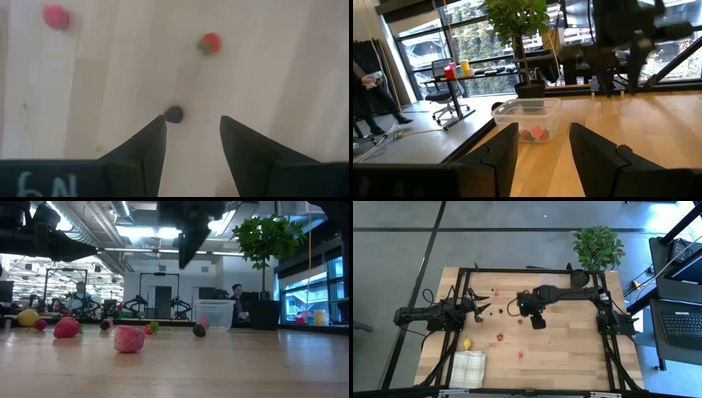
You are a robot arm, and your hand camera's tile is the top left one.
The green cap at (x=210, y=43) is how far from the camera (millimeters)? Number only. 225
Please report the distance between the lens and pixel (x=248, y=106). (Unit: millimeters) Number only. 236
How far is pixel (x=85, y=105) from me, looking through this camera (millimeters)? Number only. 246
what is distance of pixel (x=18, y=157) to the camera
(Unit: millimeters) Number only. 262
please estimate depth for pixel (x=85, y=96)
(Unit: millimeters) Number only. 244
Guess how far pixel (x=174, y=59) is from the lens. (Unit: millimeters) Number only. 231
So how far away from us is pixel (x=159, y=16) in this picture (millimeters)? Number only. 223
